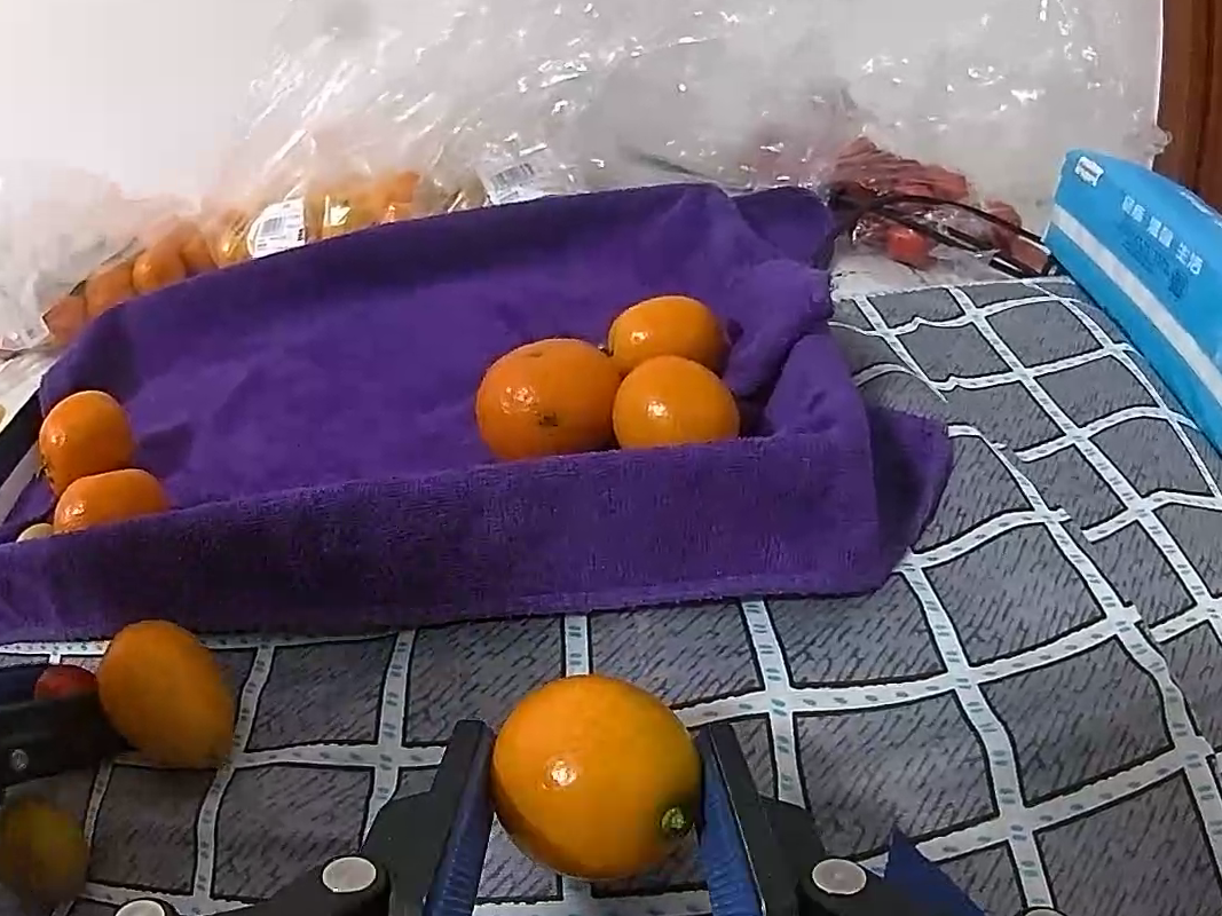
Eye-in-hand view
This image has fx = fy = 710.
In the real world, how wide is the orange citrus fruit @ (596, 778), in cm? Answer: Approximately 3 cm.
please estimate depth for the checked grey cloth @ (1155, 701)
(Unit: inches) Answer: Somewhere near 4 in.
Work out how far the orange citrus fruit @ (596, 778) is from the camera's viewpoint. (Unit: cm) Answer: The depth is 10 cm.
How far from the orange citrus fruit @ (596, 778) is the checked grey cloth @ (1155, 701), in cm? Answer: Best guess: 12 cm.
